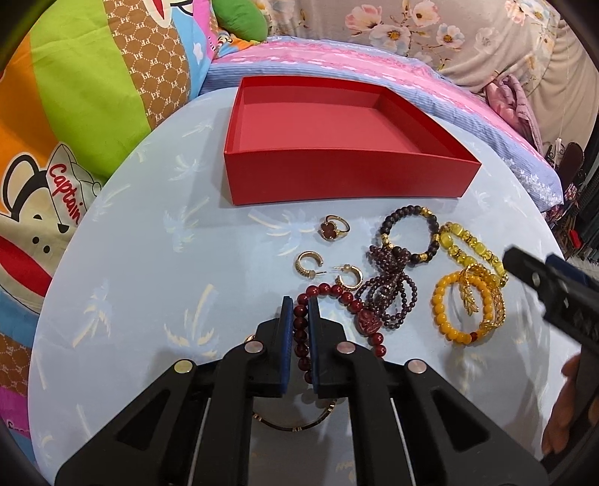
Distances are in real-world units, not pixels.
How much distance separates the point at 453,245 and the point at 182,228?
0.221 metres

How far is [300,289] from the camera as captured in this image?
0.141 meters

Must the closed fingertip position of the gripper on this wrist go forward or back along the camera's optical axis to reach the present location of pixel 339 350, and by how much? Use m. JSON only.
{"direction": "back", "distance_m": 0.059}

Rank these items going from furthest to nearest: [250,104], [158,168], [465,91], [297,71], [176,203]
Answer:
[465,91]
[297,71]
[250,104]
[158,168]
[176,203]

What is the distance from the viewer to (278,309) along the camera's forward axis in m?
0.132

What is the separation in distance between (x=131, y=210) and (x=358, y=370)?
21.0 cm

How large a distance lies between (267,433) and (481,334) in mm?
157

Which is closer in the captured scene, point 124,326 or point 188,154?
point 124,326

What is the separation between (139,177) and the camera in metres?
0.192

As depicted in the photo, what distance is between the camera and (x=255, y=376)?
0.064 metres

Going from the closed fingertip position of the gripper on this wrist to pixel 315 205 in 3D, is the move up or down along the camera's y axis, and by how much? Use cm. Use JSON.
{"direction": "up", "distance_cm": 6.5}

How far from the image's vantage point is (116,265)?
133 millimetres

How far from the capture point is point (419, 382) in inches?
2.09

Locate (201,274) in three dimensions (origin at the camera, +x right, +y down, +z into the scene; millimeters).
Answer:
(-64, 20, 139)

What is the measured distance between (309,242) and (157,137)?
25.7 centimetres

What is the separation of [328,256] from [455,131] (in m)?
0.436

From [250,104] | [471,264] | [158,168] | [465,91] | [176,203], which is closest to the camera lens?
[471,264]

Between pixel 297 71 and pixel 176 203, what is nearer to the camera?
pixel 176 203

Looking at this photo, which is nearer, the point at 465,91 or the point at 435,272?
the point at 435,272

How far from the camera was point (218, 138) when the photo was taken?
0.239 m

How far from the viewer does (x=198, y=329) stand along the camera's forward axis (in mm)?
118

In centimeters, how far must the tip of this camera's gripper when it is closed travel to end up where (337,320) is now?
2.6

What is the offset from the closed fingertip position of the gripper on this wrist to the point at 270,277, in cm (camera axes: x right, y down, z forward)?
(-1.8, -1.3, 1.3)

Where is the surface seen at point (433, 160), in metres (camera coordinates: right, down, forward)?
(0.113, -0.070, 0.162)

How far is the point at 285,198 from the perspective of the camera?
0.178m

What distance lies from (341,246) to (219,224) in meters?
0.091

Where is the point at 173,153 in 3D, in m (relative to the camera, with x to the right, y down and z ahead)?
(-0.141, -0.101, 0.218)
